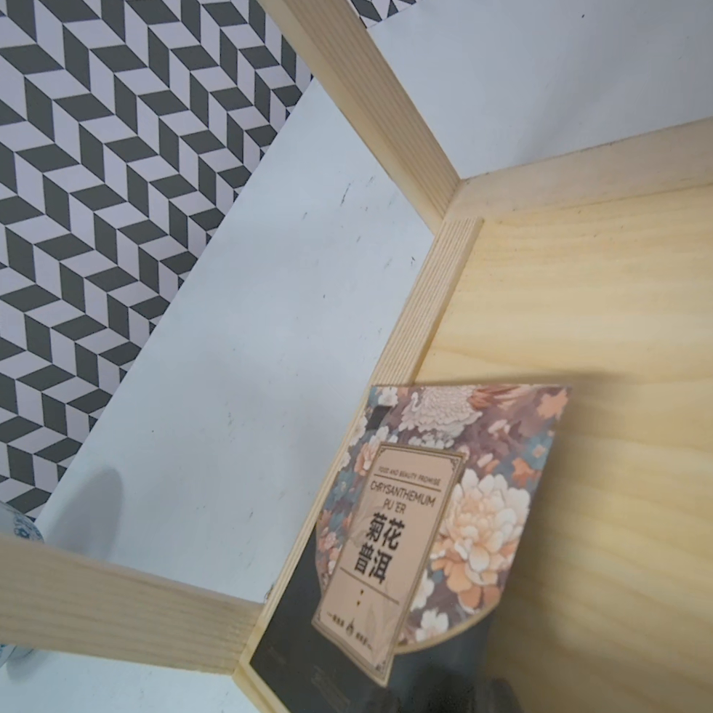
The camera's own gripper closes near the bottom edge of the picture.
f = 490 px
finger-to-black packet at column 427, row 540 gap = 0.031 m.
